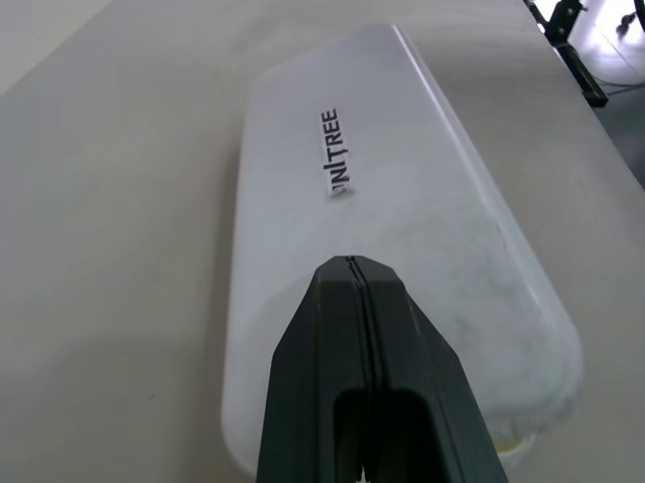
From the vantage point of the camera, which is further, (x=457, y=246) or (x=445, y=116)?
(x=445, y=116)

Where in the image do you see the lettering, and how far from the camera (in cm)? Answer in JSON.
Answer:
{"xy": [335, 152], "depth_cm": 13.2}

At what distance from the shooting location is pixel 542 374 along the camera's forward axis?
80 mm

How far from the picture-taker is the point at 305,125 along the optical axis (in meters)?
0.146

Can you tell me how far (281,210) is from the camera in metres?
0.124

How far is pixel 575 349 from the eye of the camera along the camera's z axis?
0.271 feet

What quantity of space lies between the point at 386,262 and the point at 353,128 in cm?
5.9

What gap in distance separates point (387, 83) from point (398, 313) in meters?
0.113

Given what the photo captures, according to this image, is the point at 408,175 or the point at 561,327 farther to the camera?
the point at 408,175

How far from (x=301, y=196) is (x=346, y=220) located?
0.020 m

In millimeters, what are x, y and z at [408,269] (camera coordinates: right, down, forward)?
(21, 6, 98)

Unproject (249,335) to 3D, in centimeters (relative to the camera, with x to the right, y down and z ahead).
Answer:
(-1.8, 2.3, 10.0)

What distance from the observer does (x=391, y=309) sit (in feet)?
0.226

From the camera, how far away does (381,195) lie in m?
0.115

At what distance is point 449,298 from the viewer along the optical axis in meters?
0.091

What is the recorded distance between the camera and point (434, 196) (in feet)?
0.362

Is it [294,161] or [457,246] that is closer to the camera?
[457,246]
